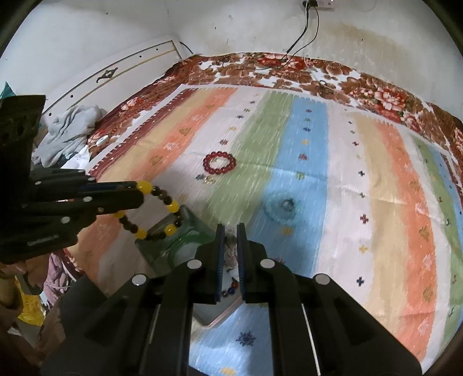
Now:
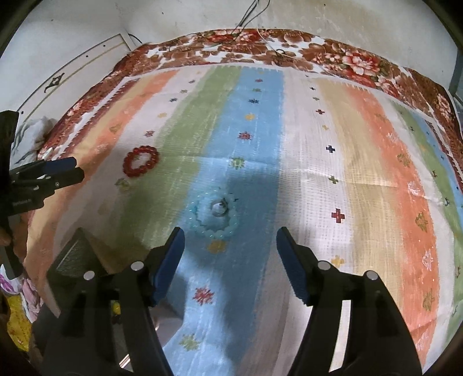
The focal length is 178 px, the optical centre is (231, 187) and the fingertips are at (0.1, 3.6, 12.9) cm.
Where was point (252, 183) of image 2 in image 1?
[310, 191]
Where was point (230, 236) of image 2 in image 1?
[296, 225]
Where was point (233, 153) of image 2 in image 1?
[296, 168]
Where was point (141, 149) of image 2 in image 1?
[218, 154]
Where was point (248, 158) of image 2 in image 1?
[306, 174]
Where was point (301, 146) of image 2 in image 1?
[341, 169]
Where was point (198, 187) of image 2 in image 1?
[271, 189]
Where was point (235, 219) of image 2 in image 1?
[299, 214]
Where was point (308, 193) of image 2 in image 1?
[345, 202]
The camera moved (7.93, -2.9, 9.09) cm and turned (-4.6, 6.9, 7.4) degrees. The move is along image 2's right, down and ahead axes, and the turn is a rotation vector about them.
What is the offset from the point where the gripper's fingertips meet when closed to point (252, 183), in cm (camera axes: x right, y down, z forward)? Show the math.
In image 1: (310, 191)
Lens distortion: too large to triangulate
Estimated depth ≈ 23.4 cm
Right of the camera = (x - centre x) · depth / focal length = (252 - 231) · 23.4 / 178 = 2.8 cm
Down from the camera = (y - centre y) · depth / focal length = (183 - 187) · 23.4 / 178 = -0.5 cm
From the fingertips = (right, down, depth) - fingertips = (2.8, -0.5, 23.4) - (0.1, 3.6, 12.9) = (2.7, -4.1, 10.5) cm
Between the fingers? no
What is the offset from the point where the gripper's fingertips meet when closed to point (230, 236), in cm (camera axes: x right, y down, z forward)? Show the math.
In image 1: (296, 225)
Lens distortion: too large to triangulate
Estimated depth ≈ 19.8 cm
Right of the camera ≈ -0.2 cm
Down from the camera ≈ 5.7 cm
From the fingertips = (right, down, depth) - fingertips = (-0.2, 5.7, 19.8) - (0.1, 3.6, 12.9) = (-0.3, 2.1, 6.9) cm
Between the fingers? no
